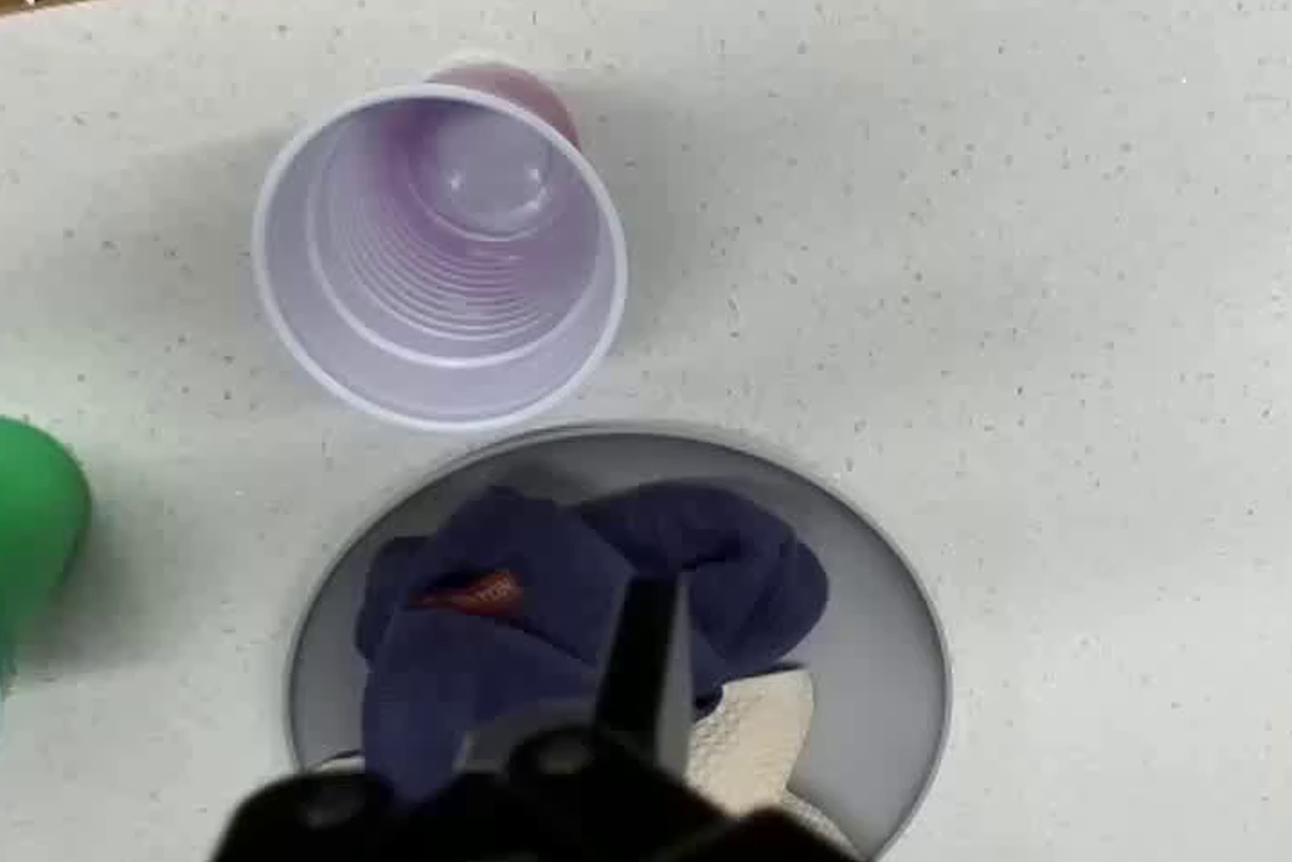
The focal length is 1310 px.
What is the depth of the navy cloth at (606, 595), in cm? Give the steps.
Physical size ~ 15.5 cm
Edge pixels: (369, 671), (793, 537)
Size in the image = sqrt((793 - 369)**2 + (671 - 537)**2) = 445 px
Distance = focal length * physical size / size in the image = 1310 * 15.5 / 445 = 45.6 cm
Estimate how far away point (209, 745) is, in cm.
53.4
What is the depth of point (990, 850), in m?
0.602
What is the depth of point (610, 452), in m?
0.481
